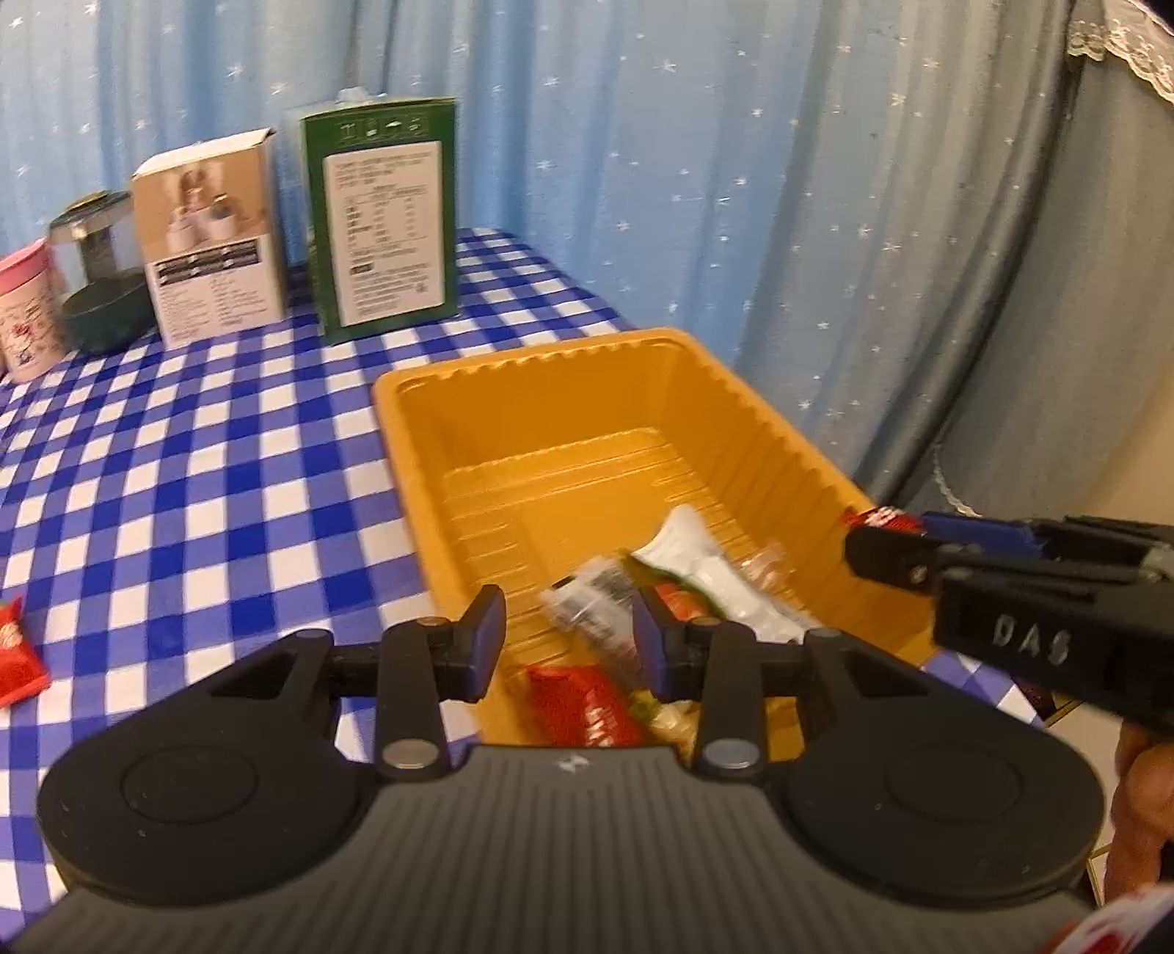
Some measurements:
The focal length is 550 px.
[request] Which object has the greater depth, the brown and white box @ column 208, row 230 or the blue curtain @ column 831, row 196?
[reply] Probably the blue curtain.
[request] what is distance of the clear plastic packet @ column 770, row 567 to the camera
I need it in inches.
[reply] Its depth is about 10.8 inches.
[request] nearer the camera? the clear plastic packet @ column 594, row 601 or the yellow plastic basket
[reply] That's the clear plastic packet.
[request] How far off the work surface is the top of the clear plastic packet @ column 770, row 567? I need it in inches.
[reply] It reaches 0.9 inches.
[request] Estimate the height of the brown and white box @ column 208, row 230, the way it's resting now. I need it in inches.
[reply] It stands 6.9 inches high.
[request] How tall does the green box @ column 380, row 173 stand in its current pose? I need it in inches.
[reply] Its top is 7.6 inches up.
